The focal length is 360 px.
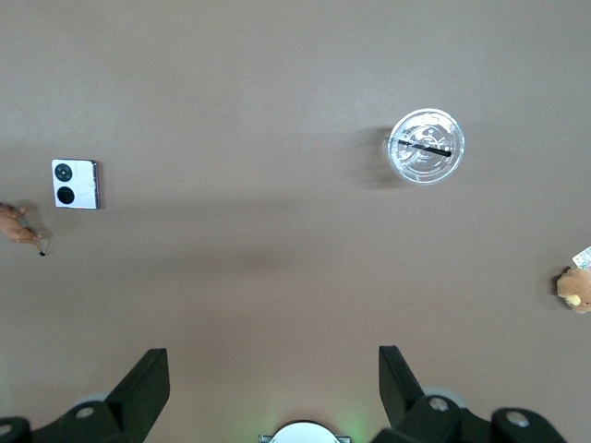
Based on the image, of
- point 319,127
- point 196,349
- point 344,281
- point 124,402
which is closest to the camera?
point 124,402

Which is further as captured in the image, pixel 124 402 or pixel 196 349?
pixel 196 349

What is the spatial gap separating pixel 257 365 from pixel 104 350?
1.004 ft

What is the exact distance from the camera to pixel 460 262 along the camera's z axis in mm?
636

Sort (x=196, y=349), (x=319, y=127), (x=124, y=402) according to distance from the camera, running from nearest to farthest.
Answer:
(x=124, y=402), (x=319, y=127), (x=196, y=349)

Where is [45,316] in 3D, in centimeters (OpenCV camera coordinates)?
(-49.5, 18.3, 69.5)

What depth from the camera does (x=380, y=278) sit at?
649 mm

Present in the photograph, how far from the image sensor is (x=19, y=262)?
26.51 inches

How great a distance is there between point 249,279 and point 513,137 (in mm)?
515

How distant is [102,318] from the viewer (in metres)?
0.691

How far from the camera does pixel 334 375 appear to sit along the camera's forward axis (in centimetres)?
69.5

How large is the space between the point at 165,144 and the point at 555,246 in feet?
2.308

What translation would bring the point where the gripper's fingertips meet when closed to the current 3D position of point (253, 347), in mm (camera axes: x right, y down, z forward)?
(-75, 181, 526)

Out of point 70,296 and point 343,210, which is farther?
point 70,296

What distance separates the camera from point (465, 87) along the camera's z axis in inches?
22.61

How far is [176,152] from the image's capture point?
61.6cm

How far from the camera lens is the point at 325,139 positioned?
0.602m

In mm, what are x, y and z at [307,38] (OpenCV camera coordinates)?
(16, -296, 569)

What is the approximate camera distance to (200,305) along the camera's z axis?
67.6 cm

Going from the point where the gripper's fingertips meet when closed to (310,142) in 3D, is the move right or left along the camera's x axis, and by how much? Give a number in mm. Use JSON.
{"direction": "right", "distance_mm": 33}

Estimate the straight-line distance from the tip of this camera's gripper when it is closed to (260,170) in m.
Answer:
0.480

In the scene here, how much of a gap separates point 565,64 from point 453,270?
37.5cm

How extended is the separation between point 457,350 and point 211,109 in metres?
0.626

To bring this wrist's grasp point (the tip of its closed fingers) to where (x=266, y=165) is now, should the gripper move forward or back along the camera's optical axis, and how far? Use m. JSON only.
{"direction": "forward", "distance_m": 0.451}

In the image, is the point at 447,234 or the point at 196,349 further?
the point at 196,349

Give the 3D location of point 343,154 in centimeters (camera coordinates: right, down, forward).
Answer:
(7.8, -11.6, 60.6)

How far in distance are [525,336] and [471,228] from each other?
23.9 centimetres
